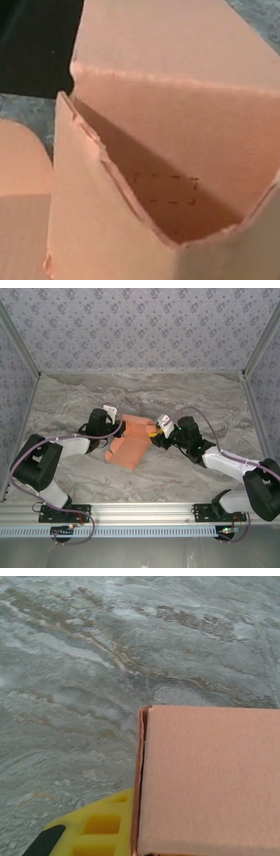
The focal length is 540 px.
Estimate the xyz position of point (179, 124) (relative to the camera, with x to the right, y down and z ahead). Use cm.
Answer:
(0.6, -0.2, 7.9)

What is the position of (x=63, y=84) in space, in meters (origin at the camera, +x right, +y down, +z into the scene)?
(-0.028, -0.020, 0.200)

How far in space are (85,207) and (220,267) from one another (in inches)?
0.86

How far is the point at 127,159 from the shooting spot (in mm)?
82

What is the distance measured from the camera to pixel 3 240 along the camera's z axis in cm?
24.2

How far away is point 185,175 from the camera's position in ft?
0.27

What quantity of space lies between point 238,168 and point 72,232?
27 mm

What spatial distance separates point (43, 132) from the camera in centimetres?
30.6

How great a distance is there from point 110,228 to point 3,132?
8.50 inches

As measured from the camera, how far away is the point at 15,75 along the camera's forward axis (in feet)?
0.64

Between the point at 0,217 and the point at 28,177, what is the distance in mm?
24

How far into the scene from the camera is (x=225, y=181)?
0.08 metres

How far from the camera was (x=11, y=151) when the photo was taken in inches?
10.57

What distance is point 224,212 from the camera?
3.37 inches

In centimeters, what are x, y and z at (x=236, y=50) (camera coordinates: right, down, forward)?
(1.7, -1.6, 9.6)

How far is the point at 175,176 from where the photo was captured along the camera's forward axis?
83mm
